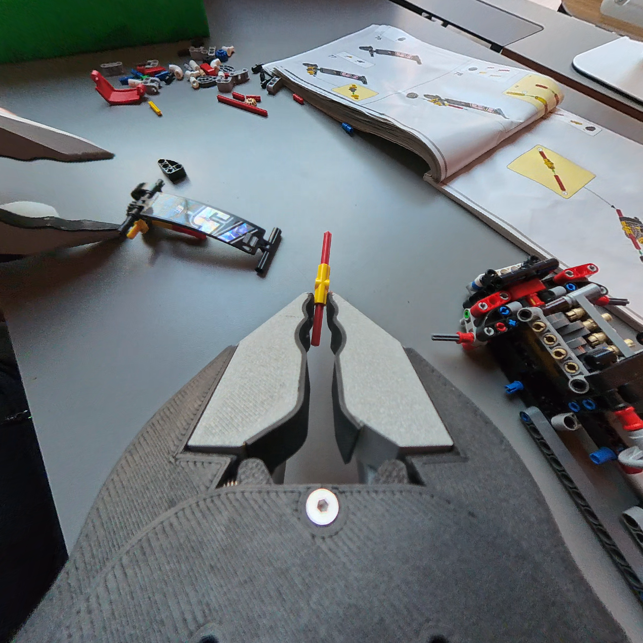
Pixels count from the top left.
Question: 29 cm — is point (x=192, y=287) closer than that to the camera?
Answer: yes

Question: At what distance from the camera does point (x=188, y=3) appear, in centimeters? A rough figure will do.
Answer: approximately 33 cm

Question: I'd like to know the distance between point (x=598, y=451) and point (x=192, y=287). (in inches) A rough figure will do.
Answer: approximately 10 in

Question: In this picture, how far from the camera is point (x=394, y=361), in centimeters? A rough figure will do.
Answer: approximately 9 cm

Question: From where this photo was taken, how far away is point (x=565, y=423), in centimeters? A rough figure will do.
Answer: approximately 14 cm

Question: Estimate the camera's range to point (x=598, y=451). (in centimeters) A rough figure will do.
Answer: approximately 13 cm

